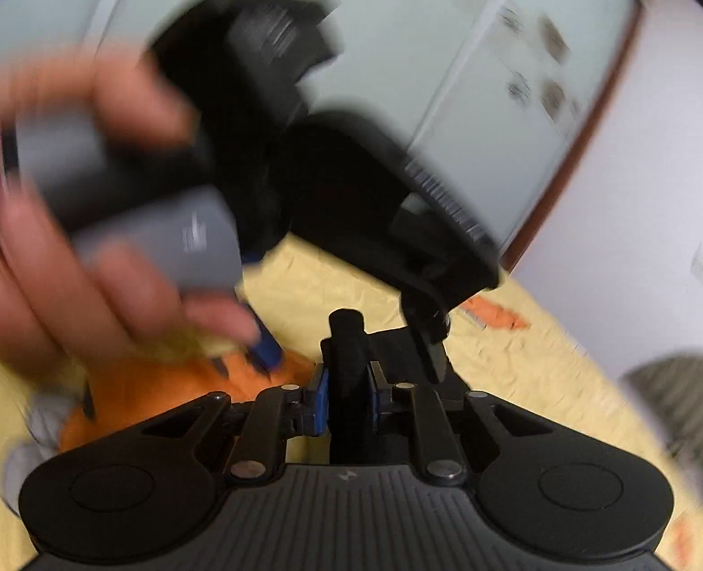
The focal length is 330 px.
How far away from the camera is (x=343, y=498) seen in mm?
49

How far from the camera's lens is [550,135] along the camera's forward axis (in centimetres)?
105.2

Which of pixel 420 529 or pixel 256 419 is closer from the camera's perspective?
pixel 420 529

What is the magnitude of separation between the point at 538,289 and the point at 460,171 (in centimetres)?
68.4

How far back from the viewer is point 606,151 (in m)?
1.030

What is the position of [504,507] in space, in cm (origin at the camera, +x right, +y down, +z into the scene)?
(2.6, 3.7, 4.3)

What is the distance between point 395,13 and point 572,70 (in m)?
0.857

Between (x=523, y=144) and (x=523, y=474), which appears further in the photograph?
(x=523, y=144)

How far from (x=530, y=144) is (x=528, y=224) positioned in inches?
15.88

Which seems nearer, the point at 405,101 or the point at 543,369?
the point at 543,369

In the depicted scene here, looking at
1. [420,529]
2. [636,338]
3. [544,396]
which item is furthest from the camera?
[636,338]

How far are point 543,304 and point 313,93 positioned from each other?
120.5cm

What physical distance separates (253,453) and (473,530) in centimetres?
4.5

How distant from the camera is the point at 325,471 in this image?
0.056m

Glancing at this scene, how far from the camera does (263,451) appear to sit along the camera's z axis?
62 mm

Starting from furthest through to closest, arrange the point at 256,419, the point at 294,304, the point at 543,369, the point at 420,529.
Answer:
the point at 543,369 > the point at 294,304 > the point at 256,419 > the point at 420,529

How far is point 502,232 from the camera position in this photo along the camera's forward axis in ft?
4.284

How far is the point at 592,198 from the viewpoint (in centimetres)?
109.7

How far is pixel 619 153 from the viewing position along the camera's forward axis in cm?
98.0

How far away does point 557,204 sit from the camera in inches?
48.31

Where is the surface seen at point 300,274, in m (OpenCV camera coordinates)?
(-0.056, -0.012, 0.365)

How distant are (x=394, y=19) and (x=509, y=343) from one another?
68.9cm

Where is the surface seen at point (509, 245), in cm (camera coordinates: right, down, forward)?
(71.0, -18.5, 137.6)
